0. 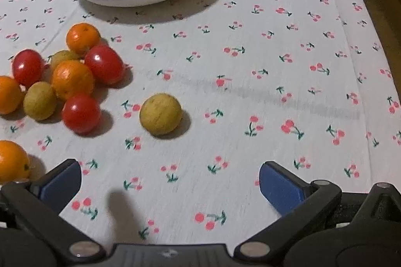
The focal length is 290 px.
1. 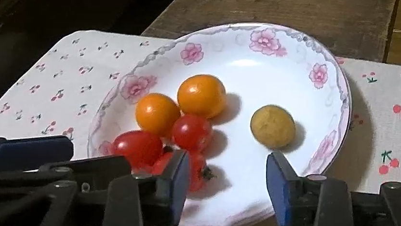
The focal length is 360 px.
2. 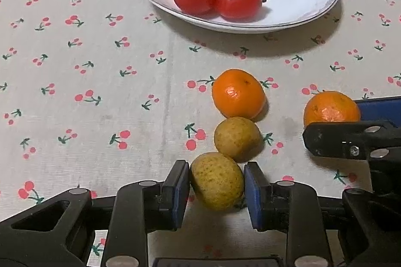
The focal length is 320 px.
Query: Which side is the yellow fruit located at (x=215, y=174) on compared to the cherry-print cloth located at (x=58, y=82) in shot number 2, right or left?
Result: Right
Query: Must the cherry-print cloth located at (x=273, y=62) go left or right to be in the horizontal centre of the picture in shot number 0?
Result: Left
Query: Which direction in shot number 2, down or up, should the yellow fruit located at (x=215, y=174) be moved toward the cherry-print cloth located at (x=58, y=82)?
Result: Up
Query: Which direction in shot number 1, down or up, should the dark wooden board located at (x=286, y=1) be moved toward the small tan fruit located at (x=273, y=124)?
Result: Down
